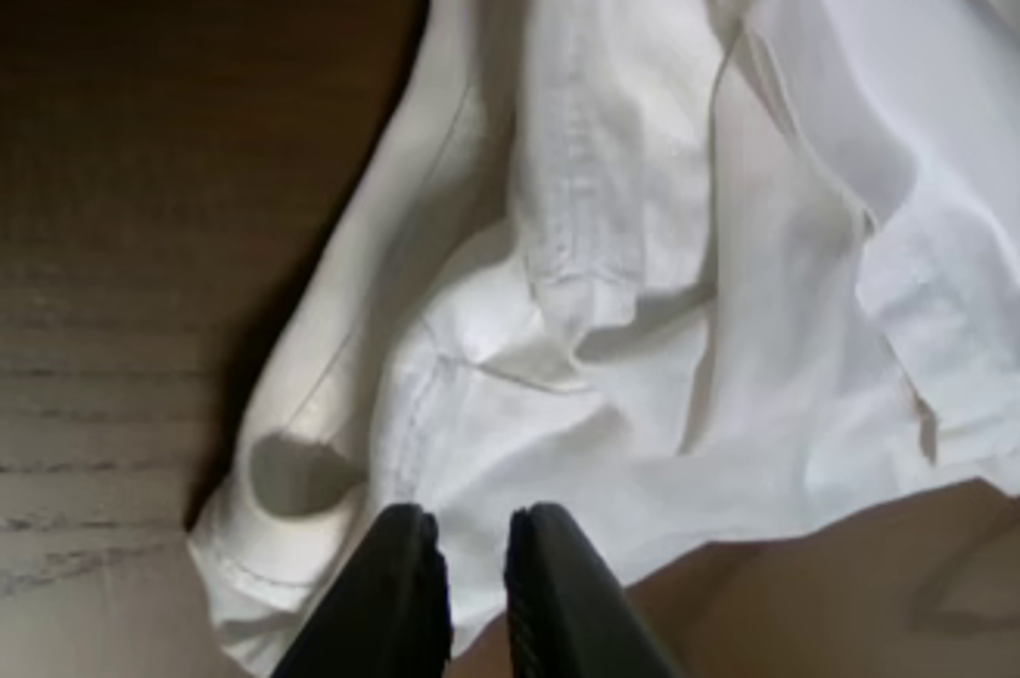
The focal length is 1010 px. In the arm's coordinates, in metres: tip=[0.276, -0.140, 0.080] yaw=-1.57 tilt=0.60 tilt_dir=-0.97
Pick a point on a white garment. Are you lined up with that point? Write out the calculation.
White garment: pixel (866, 209)
Spot straight below the gripper: (208, 326)
Gap right in the image ≈ 0.124 m
Gap up in the image ≈ 0.017 m
Image right, in the arm's axes = (cos(yaw), sin(yaw)) = (cos(-1.57), sin(-1.57)) = (0.001, -1.000)
Image up, in the arm's axes = (-sin(yaw), cos(yaw)) = (1.000, 0.001)
Move = gap right × image right + gap up × image up = 0.124 × (0.001, -1.000) + 0.017 × (1.000, 0.001) = (0.017, -0.124) m
Target = tip + move = (0.276, -0.140) + (0.017, -0.124) = (0.293, -0.264) m
Distance to move = √(0.017² + (-0.124)²) = 0.125 m
Lined up (within 0.02 m)? 0.125 ≥ 0.02, so no
